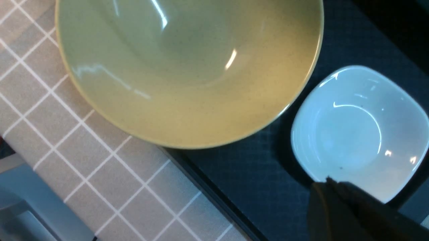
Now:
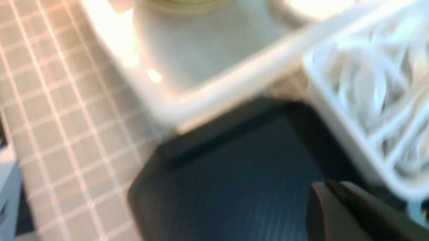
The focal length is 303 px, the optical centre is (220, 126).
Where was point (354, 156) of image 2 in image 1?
out of view
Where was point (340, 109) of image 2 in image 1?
out of view
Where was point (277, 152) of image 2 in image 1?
out of view
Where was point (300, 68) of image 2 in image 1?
out of view
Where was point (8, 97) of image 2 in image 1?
out of view
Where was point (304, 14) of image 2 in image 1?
out of view
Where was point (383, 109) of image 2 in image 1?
out of view
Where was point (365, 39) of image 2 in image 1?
out of view
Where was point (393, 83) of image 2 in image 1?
out of view
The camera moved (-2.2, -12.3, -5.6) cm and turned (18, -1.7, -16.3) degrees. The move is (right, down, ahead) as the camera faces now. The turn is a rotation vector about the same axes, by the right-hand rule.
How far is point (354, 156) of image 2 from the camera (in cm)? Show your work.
Match in image 1: out of view, so can't triangulate
Depth by eye ≈ 42.7 cm
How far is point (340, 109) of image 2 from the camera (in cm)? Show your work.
Match in image 1: out of view, so can't triangulate
Depth by eye ≈ 37.9 cm
